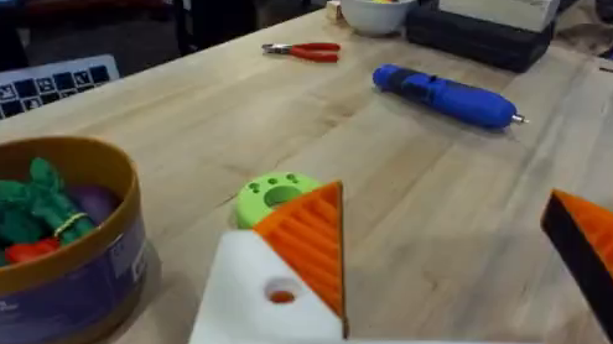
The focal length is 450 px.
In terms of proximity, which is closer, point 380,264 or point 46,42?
point 380,264

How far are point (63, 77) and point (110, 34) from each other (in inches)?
87.06

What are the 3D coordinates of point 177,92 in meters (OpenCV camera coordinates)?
(-0.176, -0.110, 0.638)

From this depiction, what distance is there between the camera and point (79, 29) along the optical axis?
3487 millimetres

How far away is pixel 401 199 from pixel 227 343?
35.7 centimetres

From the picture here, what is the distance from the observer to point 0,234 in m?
0.315

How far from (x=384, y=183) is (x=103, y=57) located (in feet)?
4.350

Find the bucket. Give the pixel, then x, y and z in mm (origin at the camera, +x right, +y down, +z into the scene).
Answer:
[58,301], at (-144, 75, 272)

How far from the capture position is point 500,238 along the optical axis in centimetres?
41.0

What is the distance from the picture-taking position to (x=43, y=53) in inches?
121.47

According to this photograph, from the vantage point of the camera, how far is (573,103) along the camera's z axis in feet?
2.126

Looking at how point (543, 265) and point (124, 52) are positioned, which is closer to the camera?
point (543, 265)

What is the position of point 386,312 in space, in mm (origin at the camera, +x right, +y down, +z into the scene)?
(62, 108, 341)

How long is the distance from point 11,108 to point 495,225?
146.7 cm

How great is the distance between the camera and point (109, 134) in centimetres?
54.5

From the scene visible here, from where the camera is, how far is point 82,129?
0.551 metres

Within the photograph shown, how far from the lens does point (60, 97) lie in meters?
1.470
